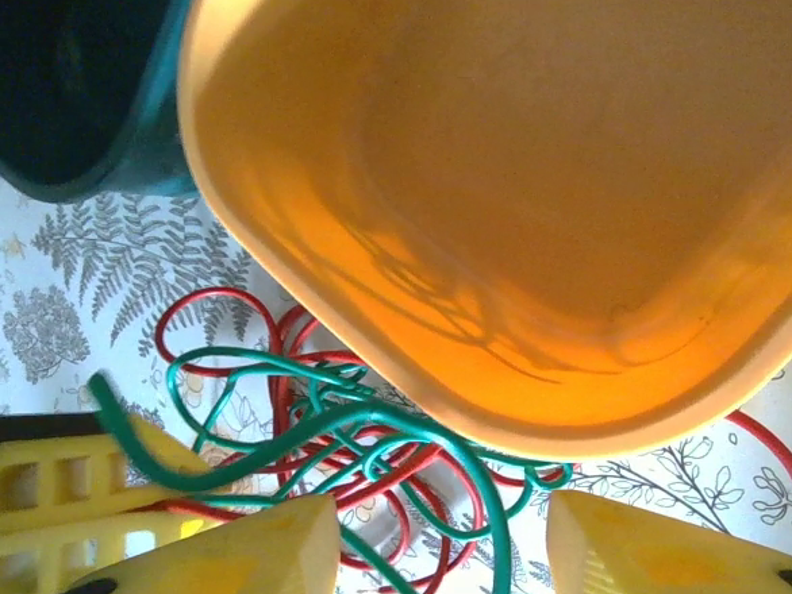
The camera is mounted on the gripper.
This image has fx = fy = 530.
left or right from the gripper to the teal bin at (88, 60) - left
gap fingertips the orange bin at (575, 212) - 10.5 cm
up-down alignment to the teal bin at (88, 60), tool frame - 7.8 cm up
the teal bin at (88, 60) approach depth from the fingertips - 20.9 cm
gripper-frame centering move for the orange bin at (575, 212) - 4.2 cm right; 3.2 cm up
